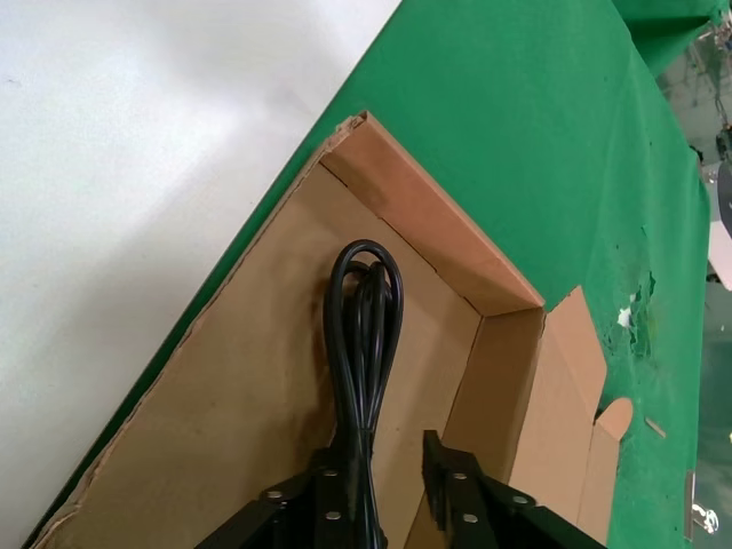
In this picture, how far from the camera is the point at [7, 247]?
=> Approx. 16.8cm
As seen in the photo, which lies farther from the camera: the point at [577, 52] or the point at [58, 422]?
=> The point at [577, 52]
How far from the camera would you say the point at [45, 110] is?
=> Approx. 18.3cm
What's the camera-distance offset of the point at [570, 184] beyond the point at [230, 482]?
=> Approx. 25.4cm
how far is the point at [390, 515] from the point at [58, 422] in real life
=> Approx. 18.0cm
